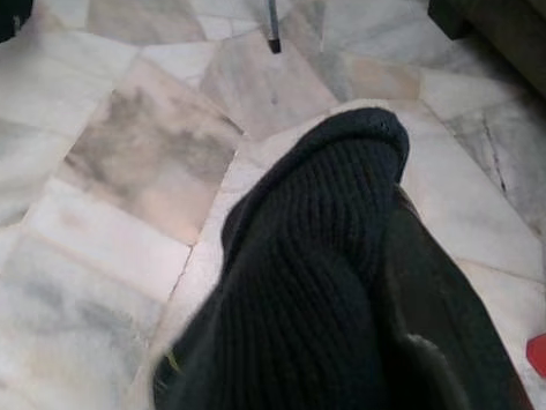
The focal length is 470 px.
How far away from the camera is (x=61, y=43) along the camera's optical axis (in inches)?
40.27

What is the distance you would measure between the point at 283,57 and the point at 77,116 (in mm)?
473

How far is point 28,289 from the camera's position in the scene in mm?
735

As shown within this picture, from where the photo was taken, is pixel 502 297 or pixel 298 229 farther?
pixel 502 297

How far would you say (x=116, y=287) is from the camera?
754mm

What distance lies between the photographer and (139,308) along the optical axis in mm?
742

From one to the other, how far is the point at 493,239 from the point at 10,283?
855 millimetres

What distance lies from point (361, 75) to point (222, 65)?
1.049 ft

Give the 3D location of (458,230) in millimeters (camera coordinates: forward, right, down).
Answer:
(887, 351, 49)

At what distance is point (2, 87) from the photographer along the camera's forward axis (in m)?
0.941

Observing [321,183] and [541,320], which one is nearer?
[321,183]

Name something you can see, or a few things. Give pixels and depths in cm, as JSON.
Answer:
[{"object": "black knit garment", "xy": [294, 333], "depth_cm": 5.5}]

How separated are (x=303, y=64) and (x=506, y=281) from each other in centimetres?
62.5

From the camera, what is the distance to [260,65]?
1.061m

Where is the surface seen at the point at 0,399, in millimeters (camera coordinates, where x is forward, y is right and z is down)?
(657, -396, 282)

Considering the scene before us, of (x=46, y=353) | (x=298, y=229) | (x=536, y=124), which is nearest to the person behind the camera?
(x=298, y=229)

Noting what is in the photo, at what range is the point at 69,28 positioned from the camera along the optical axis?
105.2 centimetres

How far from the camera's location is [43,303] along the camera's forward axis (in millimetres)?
726
